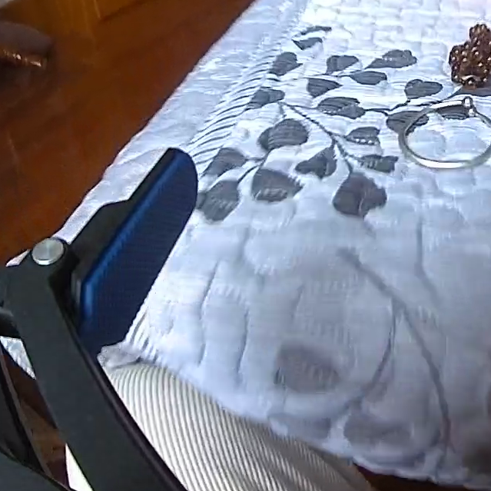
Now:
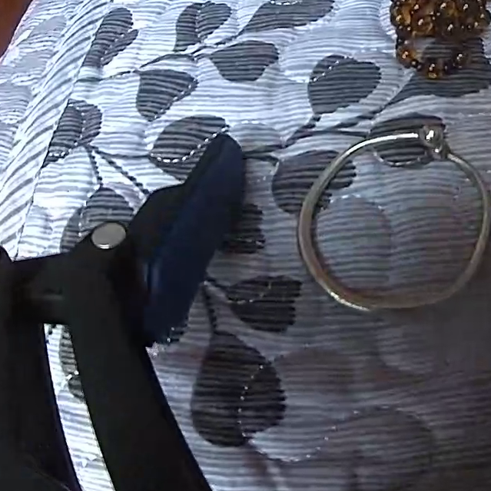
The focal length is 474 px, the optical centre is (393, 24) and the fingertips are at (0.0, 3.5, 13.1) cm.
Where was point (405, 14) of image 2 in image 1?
[454, 61]
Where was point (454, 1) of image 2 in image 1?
[482, 57]
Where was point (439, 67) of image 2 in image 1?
[474, 83]
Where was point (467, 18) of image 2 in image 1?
[490, 64]
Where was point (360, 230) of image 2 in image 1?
[430, 139]
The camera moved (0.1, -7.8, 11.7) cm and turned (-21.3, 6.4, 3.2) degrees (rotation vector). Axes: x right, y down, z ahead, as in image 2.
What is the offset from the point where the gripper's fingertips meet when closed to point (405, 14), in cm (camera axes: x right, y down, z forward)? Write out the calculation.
In image 1: (454, 61)
Lens distortion: small
Corrected for the turn = (454, 61) rotated by (21.3, -6.4, -3.2) degrees = (399, -121)
Parallax in y = -121 - 14 = -135 px
Pixels from centre = -121 - 24 = -145 px
Depth = (focal length * move down - pixels from centre * move ahead) / parallax = (474 * (-7.8) - (-145) * 11.7) / (-135) = (-3697.2 - (-1696.5)) / (-135) = -2000.7 / (-135) = 14.8 cm
Right of the camera = (x - centre x) * depth / focal length = (405 - 393) * 14.8 / 474 = 0.4 cm
Down from the camera = (y - centre y) * depth / focal length = (14 - 24) * 14.8 / 474 = -0.3 cm
From the fingertips = (right, down, depth) - fingertips = (0.4, -0.3, 14.8) - (0.0, 3.5, 13.1) = (0.4, -3.8, 1.7) cm
Would the fingertips close on that exact spot? no
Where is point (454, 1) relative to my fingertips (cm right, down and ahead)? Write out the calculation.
In image 1: (482, 57)
Lens distortion: small
Corrected for the turn = (482, 57) rotated by (21.3, -6.4, -3.2) degrees = (427, -127)
Parallax in y = -127 - 1 = -128 px
Pixels from centre = -127 - 24 = -151 px
Depth = (focal length * move down - pixels from centre * move ahead) / parallax = (474 * (-7.8) - (-151) * 11.7) / (-128) = (-3697.2 - (-1766.7)) / (-128) = -1930.5 / (-128) = 15.1 cm
Right of the camera = (x - centre x) * depth / focal length = (454 - 393) * 15.1 / 474 = 1.9 cm
Down from the camera = (y - centre y) * depth / focal length = (1 - 24) * 15.1 / 474 = -0.7 cm
From the fingertips = (right, down, depth) - fingertips = (1.9, -0.7, 15.1) - (0.0, 3.5, 13.1) = (1.9, -4.2, 2.0) cm
Would the fingertips close on that exact spot? no
